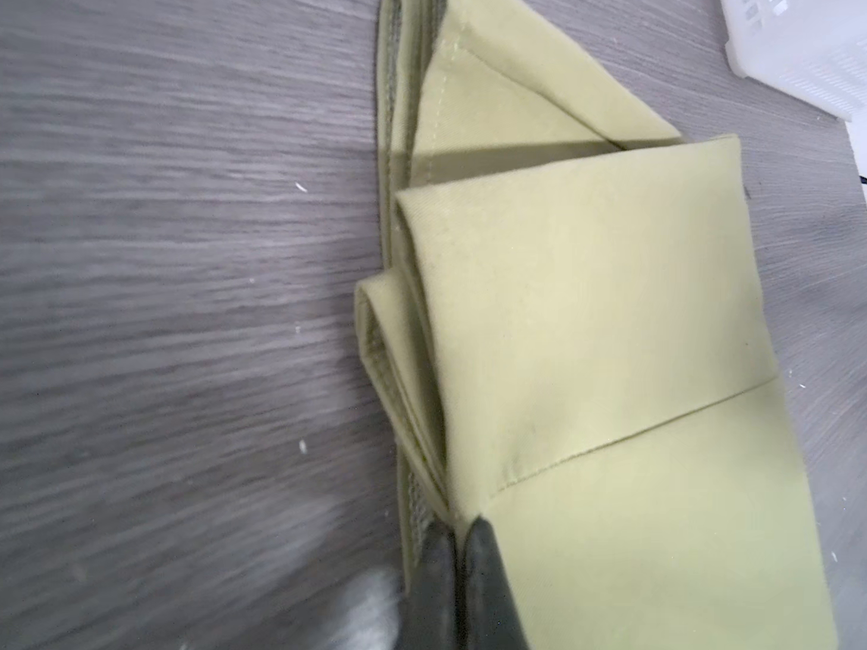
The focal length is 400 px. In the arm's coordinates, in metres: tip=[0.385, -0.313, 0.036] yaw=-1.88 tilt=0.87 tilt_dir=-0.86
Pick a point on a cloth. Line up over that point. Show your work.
Cloth: pixel (569, 363)
Spot straight below the gripper: (415, 534)
Gap right in the image ≈ 0.034 m
Gap up in the image ≈ 0.044 m
Image right, in the arm's axes = (cos(yaw), sin(yaw)) = (cos(-1.88), sin(-1.88)) = (-0.304, -0.953)
Image up, in the arm's axes = (-sin(yaw), cos(yaw)) = (0.953, -0.304)
Move = gap right · image right + gap up · image up = 0.034 · (-0.304, -0.953) + 0.044 · (0.953, -0.304) = (0.032, -0.046) m
New position = tip + move = (0.385, -0.313) + (0.032, -0.046) = (0.417, -0.359) m
Length of the move = √(0.032² + (-0.046)²) = 0.056 m
Lined up before moving (within 0.02 m)? 0.056 ≥ 0.02, so no
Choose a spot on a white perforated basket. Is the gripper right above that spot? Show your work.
White perforated basket: pixel (863, 46)
Spot straight below the gripper: (415, 534)
Gap right in the image ≈ 0.256 m
Gap up in the image ≈ 0.232 m
Image right, in the arm's axes = (cos(yaw), sin(yaw)) = (cos(-1.88), sin(-1.88)) = (-0.304, -0.953)
Image up, in the arm's axes = (-sin(yaw), cos(yaw)) = (0.953, -0.304)
Move = gap right · image right + gap up · image up = 0.256 · (-0.304, -0.953) + 0.232 · (0.953, -0.304) = (0.143, -0.314) m
New position = tip + move = (0.385, -0.313) + (0.143, -0.314) = (0.528, -0.627) m
Length of the move = √(0.143² + (-0.314)²) = 0.345 m
Lined up (within 0.02 m)? 0.345 ≥ 0.02, so no
